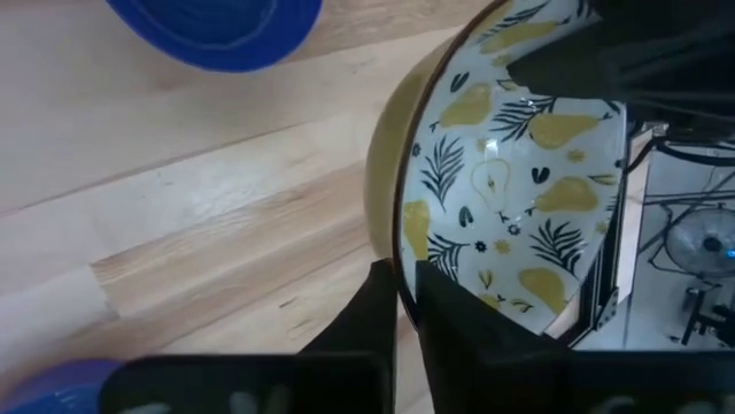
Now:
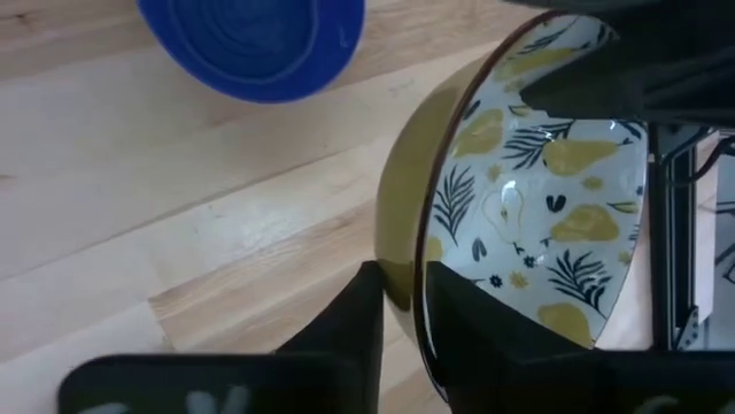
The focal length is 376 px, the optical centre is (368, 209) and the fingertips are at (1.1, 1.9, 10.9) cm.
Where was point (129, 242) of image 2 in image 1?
[68, 204]
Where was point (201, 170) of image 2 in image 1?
[149, 135]
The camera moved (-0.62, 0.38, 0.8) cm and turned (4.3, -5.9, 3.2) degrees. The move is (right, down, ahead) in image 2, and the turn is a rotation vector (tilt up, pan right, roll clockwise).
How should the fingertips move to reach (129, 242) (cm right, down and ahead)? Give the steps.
Match in image 1: (68, 204)
Lens distortion: small
With the camera's turn undone = (68, 204) rotated by (-4.3, 5.9, -3.2) degrees = (127, 246)
Disparity in y = 246 − 242 = 4 px, too small to triangulate
Estimated depth ≈ 21.5 cm
Right of the camera = (x − centre x) × depth / focal length = (129 − 368) × 21.5 / 376 = -13.7 cm
Down from the camera = (y − centre y) × depth / focal length = (242 − 209) × 21.5 / 376 = 1.9 cm
From the fingertips = (right, down, depth) − fingertips = (-13.7, 1.9, 21.5) − (1.1, 1.9, 10.9) = (-14.8, 0.0, 10.6) cm
Between the fingers? no
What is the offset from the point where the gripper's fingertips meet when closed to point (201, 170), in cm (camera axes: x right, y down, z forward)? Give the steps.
Match in image 1: (149, 135)
Lens distortion: small
With the camera's turn undone = (149, 135) rotated by (-4.3, 5.9, -3.2) degrees = (197, 177)
Disparity in y = 177 − 170 = 7 px, too small to triangulate
Estimated depth ≈ 22.9 cm
Right of the camera = (x − centre x) × depth / focal length = (201 − 368) × 22.9 / 376 = -10.2 cm
Down from the camera = (y − centre y) × depth / focal length = (170 − 209) × 22.9 / 376 = -2.4 cm
From the fingertips = (right, down, depth) − fingertips = (-10.2, -2.4, 22.9) − (1.1, 1.9, 10.9) = (-11.3, -4.3, 12.0) cm
Between the fingers? no
